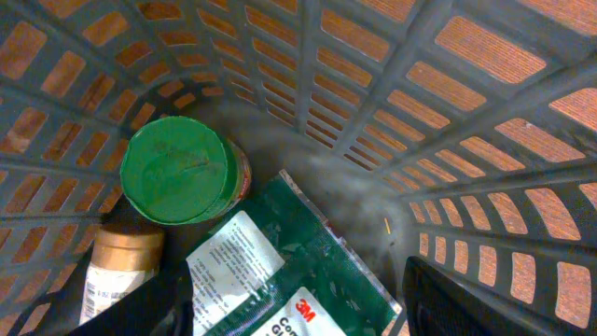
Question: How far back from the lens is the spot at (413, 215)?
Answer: About 0.234 m from the camera.

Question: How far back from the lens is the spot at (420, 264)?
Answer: About 0.088 m from the camera.

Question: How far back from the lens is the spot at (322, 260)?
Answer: About 0.219 m from the camera.

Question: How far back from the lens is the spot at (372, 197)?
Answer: About 0.253 m from the camera.

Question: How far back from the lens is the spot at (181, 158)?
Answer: About 0.177 m from the camera.

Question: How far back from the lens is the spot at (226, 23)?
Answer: About 0.146 m from the camera.

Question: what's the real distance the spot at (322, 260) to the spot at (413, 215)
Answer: I'd say 0.079 m.

